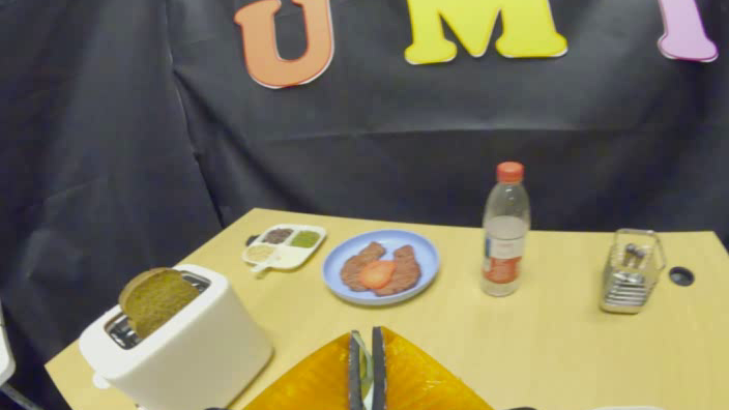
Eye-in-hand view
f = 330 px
Seen from the camera, which is farther off, pixel column 647, row 207 or pixel column 630, row 233?
Pixel column 647, row 207
Depth to pixel column 181, row 192, please. Measure in metres. Roughly is fine.
1.01 metres
Pixel column 442, row 120 vs pixel column 165, row 208, which is nearer the lens?
Pixel column 442, row 120
Please give distance of pixel column 154, row 284 from pixel column 443, row 155. Measure in metres. Roughly is fine.
0.66 metres
Work out which of pixel column 154, row 284 and pixel column 443, row 155 is closer to the camera.
Pixel column 154, row 284
